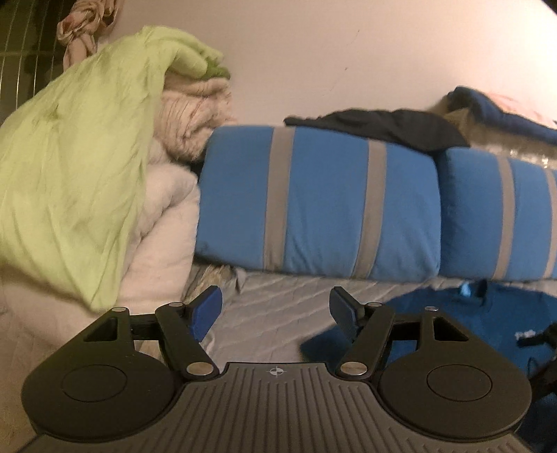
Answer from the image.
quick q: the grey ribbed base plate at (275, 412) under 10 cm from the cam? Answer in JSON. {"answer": true}
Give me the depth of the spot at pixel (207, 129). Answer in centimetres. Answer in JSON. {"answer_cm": 58.7}
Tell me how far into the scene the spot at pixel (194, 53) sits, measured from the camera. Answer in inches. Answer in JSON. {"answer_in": 18.2}
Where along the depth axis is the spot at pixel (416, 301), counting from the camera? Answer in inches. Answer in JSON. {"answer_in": 16.1}
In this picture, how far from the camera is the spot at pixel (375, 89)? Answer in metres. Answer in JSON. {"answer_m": 0.692}
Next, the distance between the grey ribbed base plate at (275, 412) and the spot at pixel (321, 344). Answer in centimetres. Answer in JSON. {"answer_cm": 34.1}
